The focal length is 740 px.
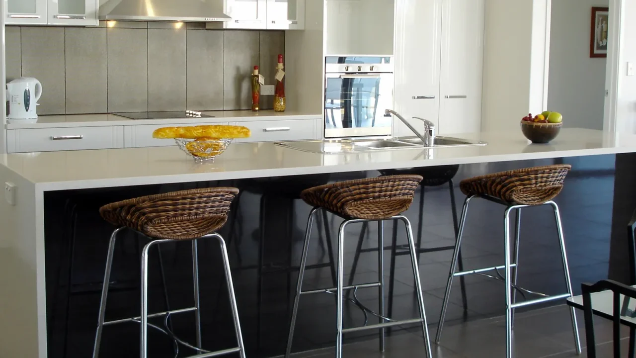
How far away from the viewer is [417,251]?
3.49 m

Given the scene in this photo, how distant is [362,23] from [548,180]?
285 cm

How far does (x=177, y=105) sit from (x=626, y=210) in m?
3.16

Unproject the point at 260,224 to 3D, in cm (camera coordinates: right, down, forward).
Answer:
(-24, 19, 308)

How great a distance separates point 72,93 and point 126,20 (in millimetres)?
628

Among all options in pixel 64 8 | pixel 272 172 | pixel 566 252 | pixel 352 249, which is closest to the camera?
pixel 272 172

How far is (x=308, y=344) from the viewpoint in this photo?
3271mm

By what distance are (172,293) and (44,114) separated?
259cm

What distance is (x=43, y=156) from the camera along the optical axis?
10.0 ft

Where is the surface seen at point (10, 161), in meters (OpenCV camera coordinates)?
(-1.19, -0.07, 2.86)

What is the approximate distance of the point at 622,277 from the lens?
412 cm

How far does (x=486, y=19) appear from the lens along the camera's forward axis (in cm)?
599

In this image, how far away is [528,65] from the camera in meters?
5.71

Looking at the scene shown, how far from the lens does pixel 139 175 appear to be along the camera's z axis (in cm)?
254

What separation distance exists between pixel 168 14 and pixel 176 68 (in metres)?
0.61

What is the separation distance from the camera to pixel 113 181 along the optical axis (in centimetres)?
248

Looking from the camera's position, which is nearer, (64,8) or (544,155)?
(544,155)

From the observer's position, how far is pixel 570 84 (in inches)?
322

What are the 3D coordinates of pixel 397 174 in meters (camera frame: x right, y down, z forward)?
(0.36, -0.02, 3.30)

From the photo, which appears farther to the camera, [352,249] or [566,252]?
[566,252]

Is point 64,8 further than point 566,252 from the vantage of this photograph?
Yes

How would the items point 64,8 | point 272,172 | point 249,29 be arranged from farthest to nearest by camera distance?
1. point 249,29
2. point 64,8
3. point 272,172

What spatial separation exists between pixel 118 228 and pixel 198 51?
10.2 ft
